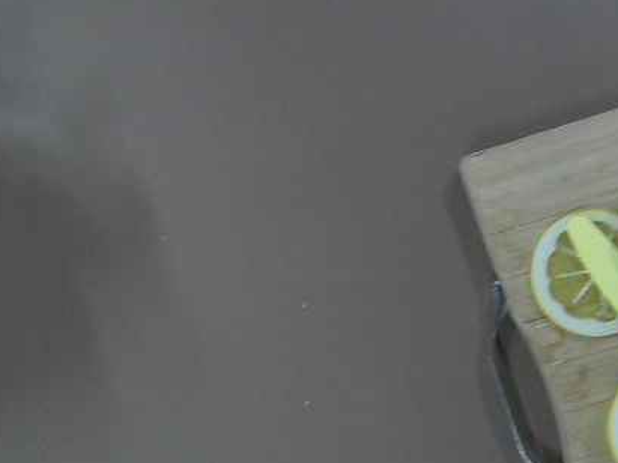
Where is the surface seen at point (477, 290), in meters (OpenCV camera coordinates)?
(0.082, 0.029, 0.337)

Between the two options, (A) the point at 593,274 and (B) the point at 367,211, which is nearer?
(A) the point at 593,274

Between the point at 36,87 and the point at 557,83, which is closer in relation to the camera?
the point at 557,83

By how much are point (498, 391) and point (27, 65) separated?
0.293 m

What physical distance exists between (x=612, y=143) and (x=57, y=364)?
29.3cm

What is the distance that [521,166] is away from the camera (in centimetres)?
32.3

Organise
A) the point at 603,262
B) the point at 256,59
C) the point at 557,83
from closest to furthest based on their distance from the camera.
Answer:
the point at 603,262 → the point at 557,83 → the point at 256,59

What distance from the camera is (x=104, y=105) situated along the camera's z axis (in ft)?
1.226

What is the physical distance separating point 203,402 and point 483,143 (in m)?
0.189

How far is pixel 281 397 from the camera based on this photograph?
34.7 centimetres

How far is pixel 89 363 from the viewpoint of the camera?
1.190ft

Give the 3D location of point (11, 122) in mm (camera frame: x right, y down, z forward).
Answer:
(-154, -57, 380)

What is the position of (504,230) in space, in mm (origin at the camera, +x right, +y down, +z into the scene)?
(92, 0, 322)

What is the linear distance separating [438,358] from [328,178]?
0.344 ft

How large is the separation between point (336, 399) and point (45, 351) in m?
0.149

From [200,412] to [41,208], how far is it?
133 millimetres

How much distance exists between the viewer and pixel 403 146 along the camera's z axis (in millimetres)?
349

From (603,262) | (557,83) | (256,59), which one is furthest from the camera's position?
(256,59)

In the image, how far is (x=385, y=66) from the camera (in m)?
0.354

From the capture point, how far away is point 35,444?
36.3 centimetres

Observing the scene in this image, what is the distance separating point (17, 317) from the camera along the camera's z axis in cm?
37.0

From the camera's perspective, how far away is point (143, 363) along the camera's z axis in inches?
14.12
